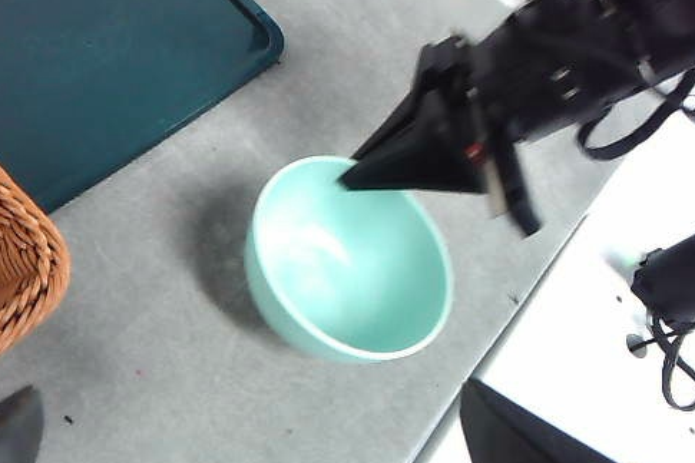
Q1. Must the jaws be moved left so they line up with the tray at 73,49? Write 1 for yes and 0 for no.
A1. 1

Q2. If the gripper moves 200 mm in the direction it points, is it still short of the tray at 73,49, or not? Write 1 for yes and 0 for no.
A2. 1

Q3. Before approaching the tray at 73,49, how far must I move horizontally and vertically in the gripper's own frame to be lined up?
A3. left 120 mm; up 41 mm

